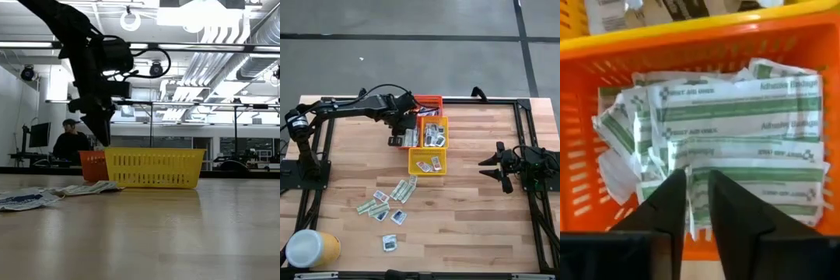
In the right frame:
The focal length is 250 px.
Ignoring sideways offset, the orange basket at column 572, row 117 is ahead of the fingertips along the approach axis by 5.0 cm.
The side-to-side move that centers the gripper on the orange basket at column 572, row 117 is 7.2 cm left.
